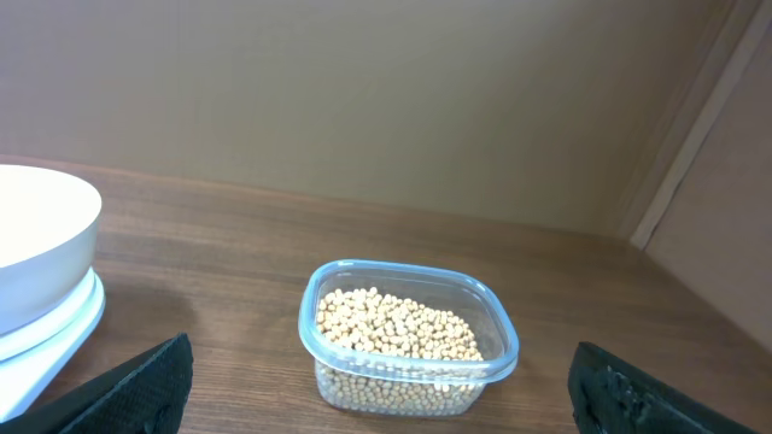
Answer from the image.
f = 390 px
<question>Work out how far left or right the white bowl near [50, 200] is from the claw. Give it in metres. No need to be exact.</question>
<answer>Left 0.28 metres.</answer>
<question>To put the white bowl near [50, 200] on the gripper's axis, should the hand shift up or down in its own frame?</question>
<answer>Down.</answer>
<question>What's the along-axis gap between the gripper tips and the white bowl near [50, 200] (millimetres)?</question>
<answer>225 millimetres.</answer>
